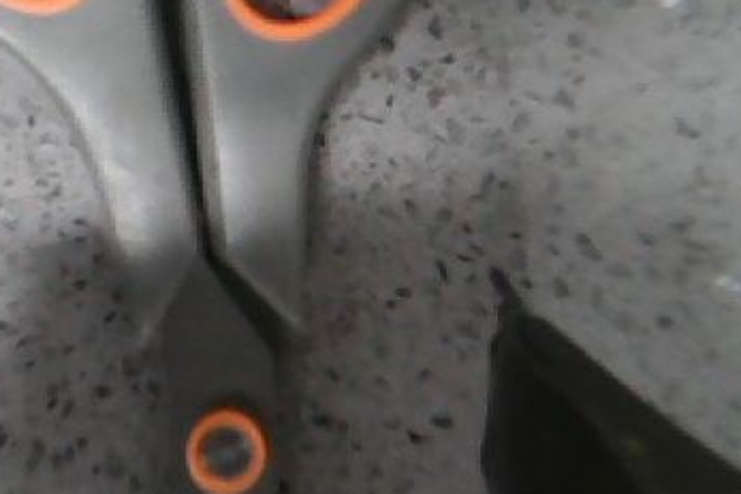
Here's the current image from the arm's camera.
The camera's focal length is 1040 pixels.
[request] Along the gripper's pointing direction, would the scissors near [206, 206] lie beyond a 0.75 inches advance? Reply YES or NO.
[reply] YES.
